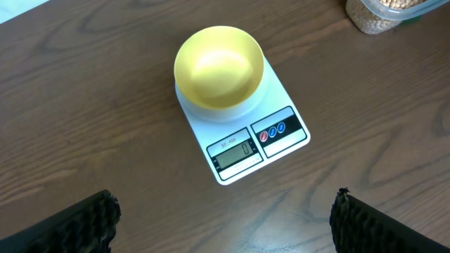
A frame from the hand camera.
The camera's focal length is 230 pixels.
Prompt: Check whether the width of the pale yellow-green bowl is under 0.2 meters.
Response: Yes

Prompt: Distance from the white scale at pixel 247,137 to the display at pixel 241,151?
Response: 0.022 meters

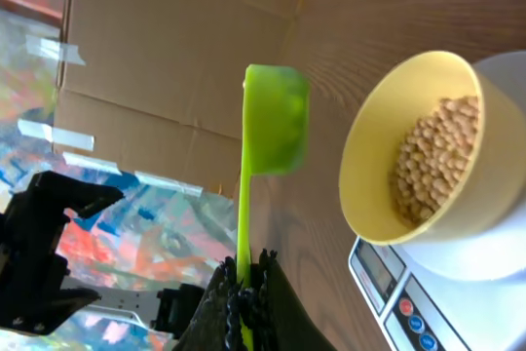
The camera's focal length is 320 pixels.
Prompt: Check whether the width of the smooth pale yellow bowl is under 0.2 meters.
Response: Yes

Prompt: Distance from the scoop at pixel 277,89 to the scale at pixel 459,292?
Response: 0.178 meters

